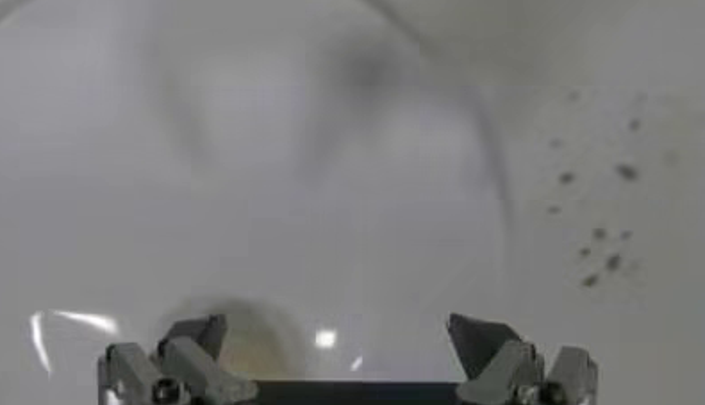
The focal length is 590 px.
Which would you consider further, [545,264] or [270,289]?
[545,264]

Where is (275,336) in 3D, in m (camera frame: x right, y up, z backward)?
(-0.043, -0.075, -0.326)

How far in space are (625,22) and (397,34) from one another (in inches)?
6.08

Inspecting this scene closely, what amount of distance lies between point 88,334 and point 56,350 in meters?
0.018

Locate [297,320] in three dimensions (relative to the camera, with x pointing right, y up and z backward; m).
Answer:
(-0.032, -0.066, -0.329)

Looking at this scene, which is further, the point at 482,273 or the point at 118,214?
the point at 482,273

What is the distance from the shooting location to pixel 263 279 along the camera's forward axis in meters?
0.324

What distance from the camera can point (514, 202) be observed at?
1.176 ft

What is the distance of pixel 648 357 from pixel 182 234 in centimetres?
29.7

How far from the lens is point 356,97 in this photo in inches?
12.86

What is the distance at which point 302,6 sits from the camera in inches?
12.04

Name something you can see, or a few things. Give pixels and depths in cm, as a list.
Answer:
- baozi (241, 339): 32.2 cm

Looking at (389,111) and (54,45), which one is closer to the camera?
(54,45)

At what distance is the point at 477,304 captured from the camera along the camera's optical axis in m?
0.350

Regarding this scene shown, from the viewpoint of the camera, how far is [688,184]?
38.3cm

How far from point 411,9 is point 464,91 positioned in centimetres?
5.7

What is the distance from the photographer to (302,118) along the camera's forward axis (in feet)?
1.059

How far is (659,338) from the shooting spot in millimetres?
382
